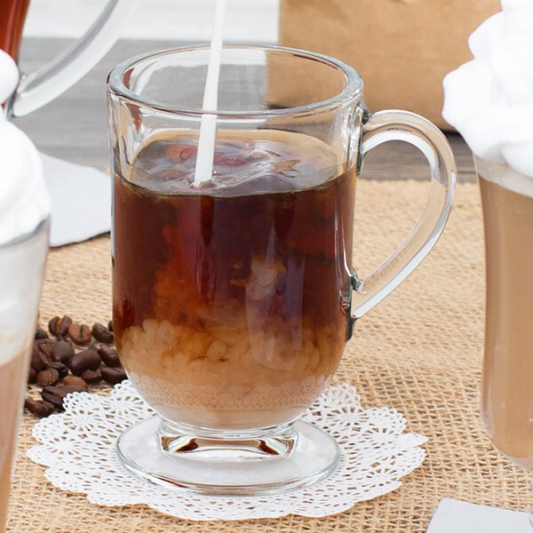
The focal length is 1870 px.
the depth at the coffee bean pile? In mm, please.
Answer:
674
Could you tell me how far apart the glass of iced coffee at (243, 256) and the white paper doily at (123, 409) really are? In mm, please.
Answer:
105
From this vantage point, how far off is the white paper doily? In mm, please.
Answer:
656
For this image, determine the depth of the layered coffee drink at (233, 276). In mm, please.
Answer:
579
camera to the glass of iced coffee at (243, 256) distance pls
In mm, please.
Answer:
577
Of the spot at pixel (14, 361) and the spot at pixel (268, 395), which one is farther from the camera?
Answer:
spot at pixel (268, 395)
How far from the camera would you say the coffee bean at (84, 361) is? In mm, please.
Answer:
673
